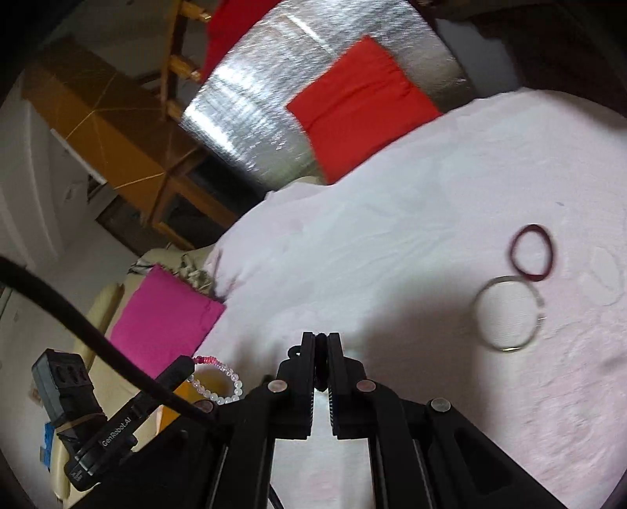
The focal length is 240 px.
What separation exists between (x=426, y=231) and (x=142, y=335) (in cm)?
79.1

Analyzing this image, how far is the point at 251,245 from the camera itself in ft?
2.135

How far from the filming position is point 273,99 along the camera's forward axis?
2.321 ft

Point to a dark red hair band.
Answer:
[532,252]

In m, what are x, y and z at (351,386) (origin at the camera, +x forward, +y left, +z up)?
(0.079, -0.012, -0.040)

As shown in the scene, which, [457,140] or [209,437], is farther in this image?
[457,140]

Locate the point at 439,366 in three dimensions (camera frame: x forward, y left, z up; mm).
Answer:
(162, -95, -71)

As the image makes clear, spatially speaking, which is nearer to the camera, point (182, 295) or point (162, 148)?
point (182, 295)

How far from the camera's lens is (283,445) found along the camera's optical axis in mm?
217

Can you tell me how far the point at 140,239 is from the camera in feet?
12.344

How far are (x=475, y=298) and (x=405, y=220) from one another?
152 millimetres

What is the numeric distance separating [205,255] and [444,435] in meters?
1.042

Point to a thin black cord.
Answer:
(294, 351)

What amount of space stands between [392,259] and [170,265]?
991mm

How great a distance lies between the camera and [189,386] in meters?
0.322

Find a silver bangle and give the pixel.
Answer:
[508,317]

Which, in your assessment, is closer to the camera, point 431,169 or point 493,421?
point 493,421

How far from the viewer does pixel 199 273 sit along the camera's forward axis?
2.291ft

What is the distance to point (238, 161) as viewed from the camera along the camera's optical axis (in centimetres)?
95.4

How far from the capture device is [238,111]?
75.4 centimetres
